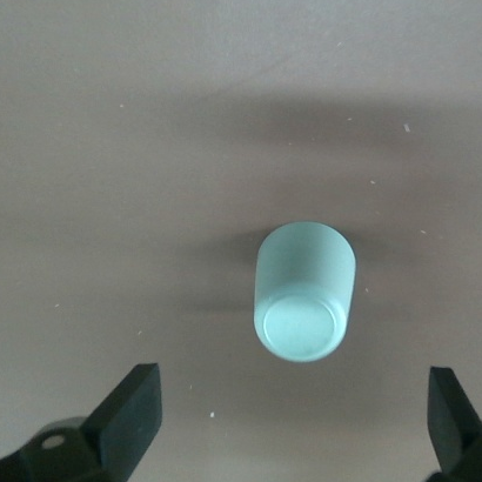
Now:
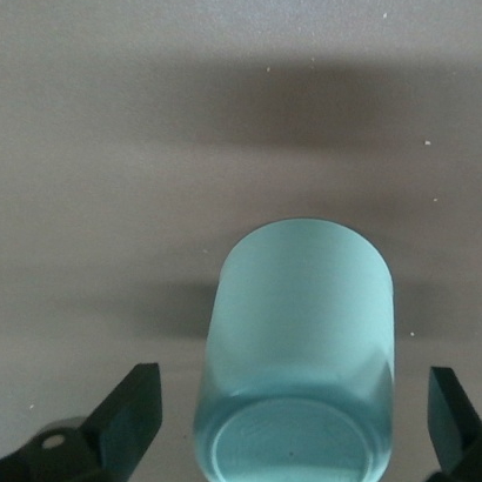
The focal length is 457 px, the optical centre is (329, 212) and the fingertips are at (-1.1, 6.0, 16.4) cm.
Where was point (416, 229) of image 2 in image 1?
[375, 229]
